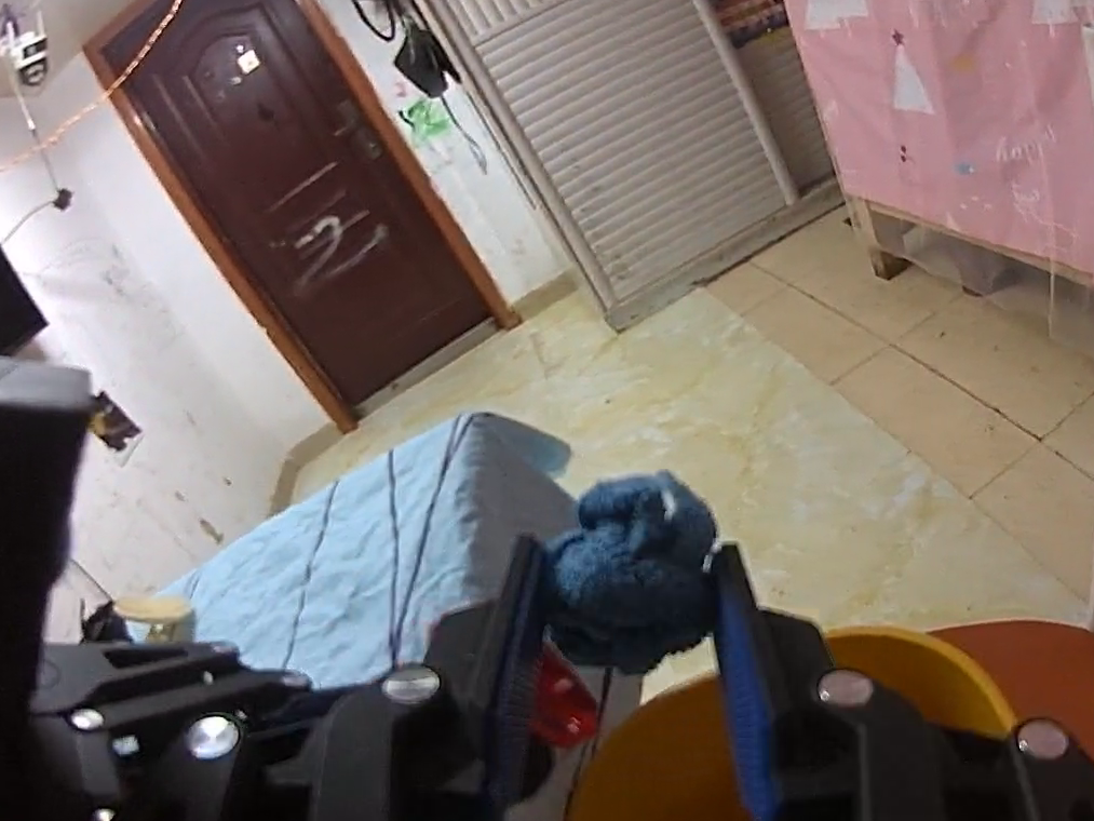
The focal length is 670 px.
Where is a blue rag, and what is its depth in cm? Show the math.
Pixel: (627, 581)
Edges: (549, 573), (706, 573)
Span in the image = 706 − 549 = 157 px
Actual span ≈ 2.7 cm
Distance = focal length × actual span / span in the image = 670 × 2.7 / 157 = 11.5 cm
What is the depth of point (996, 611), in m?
0.870
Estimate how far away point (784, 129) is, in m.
2.065
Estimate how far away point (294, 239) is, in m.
2.362
